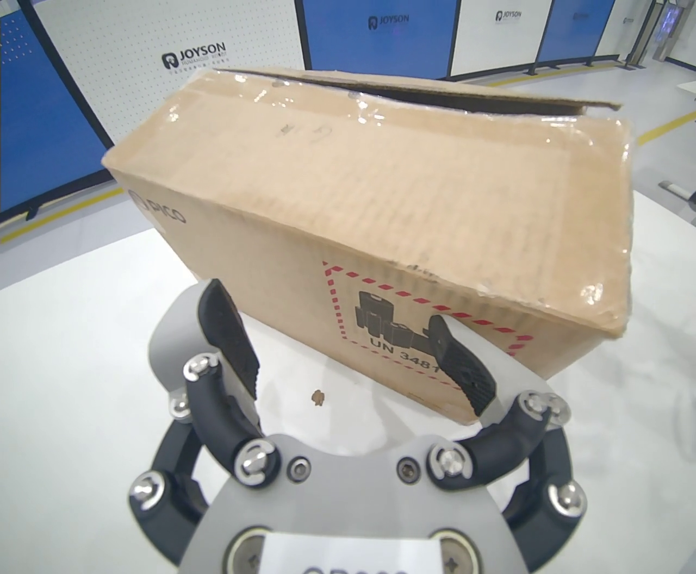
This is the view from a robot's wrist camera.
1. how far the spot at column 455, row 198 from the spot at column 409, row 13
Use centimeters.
Straight line: 294.7 centimeters.
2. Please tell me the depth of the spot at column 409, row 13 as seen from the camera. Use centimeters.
200.1 centimeters or so.
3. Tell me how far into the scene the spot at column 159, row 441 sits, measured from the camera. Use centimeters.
Roughly 21.5 centimeters from the viewpoint.
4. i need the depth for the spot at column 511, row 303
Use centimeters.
9.1 centimeters, roughly.
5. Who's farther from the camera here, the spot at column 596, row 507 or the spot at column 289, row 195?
The spot at column 596, row 507 is further away.
